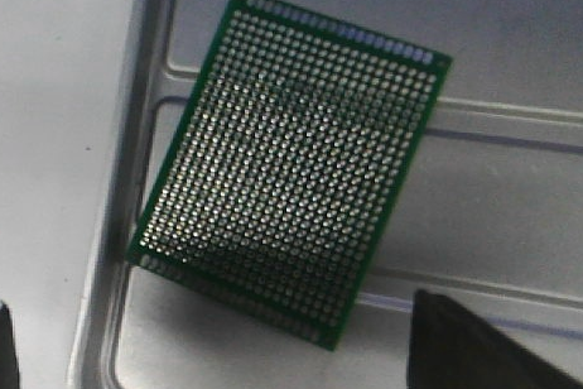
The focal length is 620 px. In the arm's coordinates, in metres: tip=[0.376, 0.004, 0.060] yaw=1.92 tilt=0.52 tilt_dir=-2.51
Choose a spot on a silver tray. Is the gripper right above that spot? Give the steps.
Silver tray: at (181, 379)
Going straight down, the gripper lands at: (244, 324)
Offset right in the picture ≈ -0.017 m
Offset up in the picture ≈ -0.014 m
Picture right, in the arm's axes = (cos(yaw), sin(yaw)) = (cos(1.92), sin(1.92)) = (-0.342, 0.940)
Picture up, in the arm's axes = (-sin(yaw), cos(yaw)) = (-0.940, -0.342)
Move = offset right * picture right + offset up * picture up = -0.017 * (-0.342, 0.940) + (-0.014) * (-0.940, -0.342) = (0.019, -0.011) m
Target = tip + move = (0.376, 0.004) + (0.019, -0.011) = (0.395, -0.007) m
Distance to move = sqrt(0.019^2 + (-0.011)^2) = 0.022 m
Lined up (within 0.02 m)? 0.022 >= 0.02, so no
